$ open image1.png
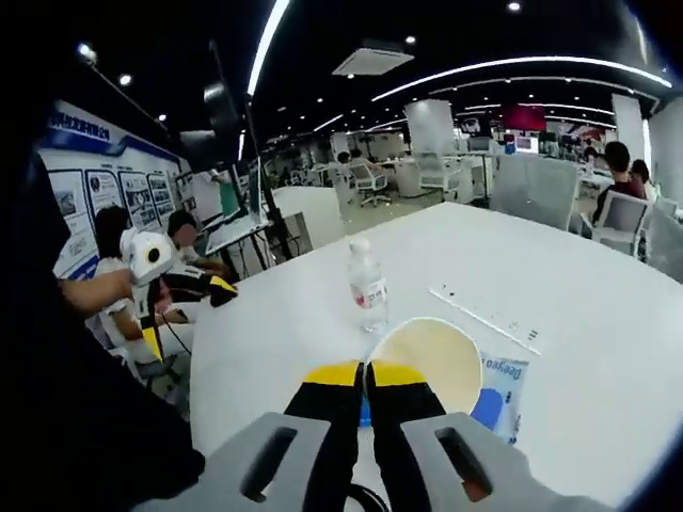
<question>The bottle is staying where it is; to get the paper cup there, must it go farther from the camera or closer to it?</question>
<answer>farther</answer>
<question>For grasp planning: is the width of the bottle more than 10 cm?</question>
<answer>no</answer>
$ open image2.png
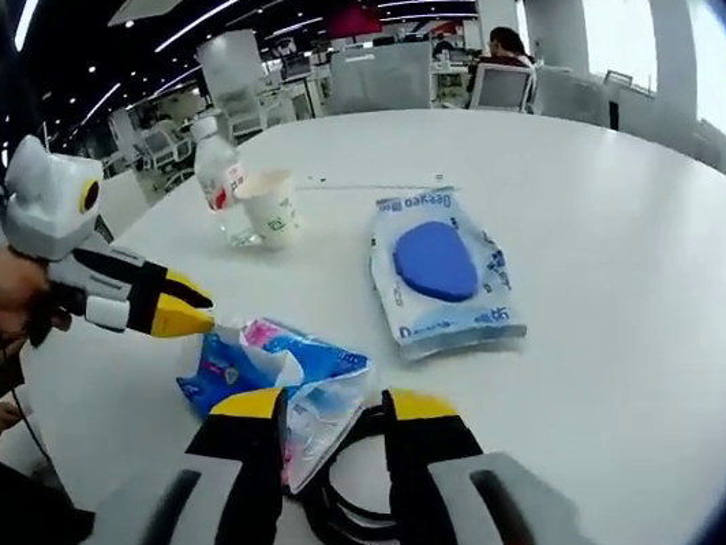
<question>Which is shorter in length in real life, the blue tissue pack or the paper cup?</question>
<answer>the paper cup</answer>
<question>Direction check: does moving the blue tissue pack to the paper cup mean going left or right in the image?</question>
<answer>left</answer>
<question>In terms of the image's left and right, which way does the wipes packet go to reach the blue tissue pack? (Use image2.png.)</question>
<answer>right</answer>
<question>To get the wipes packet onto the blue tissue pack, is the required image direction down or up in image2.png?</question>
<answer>up</answer>
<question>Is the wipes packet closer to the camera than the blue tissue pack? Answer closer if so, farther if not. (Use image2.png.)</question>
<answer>closer</answer>
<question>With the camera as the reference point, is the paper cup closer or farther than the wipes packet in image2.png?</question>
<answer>farther</answer>
